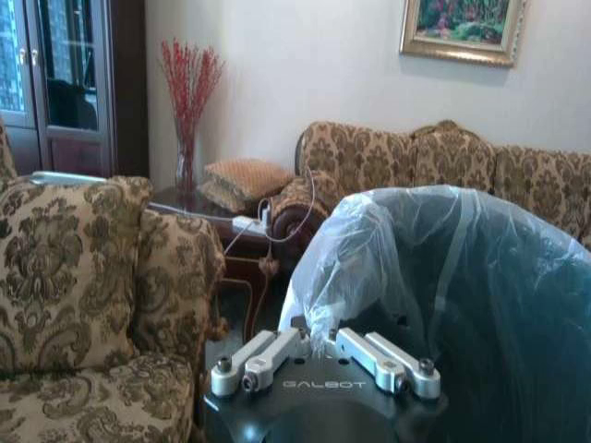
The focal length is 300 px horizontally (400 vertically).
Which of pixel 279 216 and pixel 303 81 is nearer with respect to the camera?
pixel 279 216

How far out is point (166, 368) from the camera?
2.470 ft

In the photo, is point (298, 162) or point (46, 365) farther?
point (298, 162)

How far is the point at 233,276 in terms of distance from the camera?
145.4cm

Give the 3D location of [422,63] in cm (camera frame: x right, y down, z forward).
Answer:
(85.9, -85.2, 211.3)

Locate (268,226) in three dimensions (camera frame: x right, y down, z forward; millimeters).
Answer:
(-152, 8, 1412)

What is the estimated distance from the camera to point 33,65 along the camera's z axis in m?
1.759

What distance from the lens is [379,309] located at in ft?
0.719

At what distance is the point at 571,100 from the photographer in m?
2.134

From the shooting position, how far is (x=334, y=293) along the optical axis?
198mm

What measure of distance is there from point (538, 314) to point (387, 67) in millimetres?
2124

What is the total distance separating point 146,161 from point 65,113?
1.668 ft

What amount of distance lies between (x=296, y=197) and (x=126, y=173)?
3.895 ft

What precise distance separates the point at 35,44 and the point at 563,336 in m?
2.466

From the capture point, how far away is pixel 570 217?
1.888 m

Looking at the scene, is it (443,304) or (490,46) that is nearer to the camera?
(443,304)

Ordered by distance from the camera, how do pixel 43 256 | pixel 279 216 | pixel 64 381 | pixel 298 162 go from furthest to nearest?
pixel 298 162
pixel 279 216
pixel 43 256
pixel 64 381

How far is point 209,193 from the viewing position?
1.776 m

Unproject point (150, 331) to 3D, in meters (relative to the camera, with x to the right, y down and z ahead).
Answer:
(-0.416, 0.224, 0.829)

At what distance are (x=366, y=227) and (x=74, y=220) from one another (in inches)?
33.38

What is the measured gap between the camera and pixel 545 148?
2.186 m

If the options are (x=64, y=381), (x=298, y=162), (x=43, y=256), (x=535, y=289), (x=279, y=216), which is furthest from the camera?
(x=298, y=162)

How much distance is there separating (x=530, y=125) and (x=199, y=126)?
240.0cm
